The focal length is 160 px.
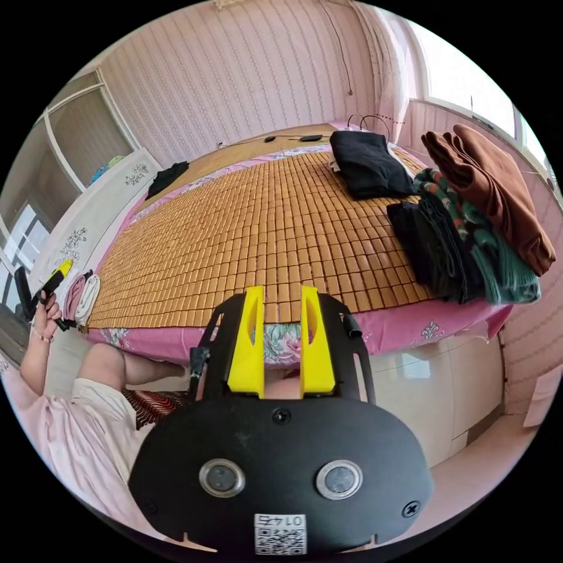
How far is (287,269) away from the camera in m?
0.33

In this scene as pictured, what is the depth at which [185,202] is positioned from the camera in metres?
0.68

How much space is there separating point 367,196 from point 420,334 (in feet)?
1.26

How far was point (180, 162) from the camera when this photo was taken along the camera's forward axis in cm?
130.3

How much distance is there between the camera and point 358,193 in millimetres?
392

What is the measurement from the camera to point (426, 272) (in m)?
0.23

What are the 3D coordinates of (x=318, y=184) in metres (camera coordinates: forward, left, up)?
(0.473, -0.121, 0.341)

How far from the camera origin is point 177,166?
3.894ft

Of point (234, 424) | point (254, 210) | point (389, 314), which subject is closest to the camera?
point (234, 424)

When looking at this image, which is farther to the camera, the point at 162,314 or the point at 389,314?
the point at 162,314

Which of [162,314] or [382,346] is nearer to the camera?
[382,346]

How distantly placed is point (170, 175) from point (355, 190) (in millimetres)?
1616

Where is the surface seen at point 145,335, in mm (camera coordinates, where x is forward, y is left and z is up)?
(343, 367, -126)

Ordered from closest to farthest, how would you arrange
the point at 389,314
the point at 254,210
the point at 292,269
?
the point at 389,314, the point at 292,269, the point at 254,210

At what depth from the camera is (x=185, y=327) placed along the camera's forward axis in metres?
0.32

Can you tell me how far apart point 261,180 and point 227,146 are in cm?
124.7

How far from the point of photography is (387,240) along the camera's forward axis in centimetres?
31.0

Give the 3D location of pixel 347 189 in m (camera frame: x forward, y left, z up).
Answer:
(0.430, -0.201, 0.304)

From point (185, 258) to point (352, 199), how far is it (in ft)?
1.68

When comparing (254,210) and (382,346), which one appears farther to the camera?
(254,210)

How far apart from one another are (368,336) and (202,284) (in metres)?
0.36

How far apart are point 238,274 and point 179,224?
0.45 meters

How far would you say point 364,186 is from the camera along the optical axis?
376 mm
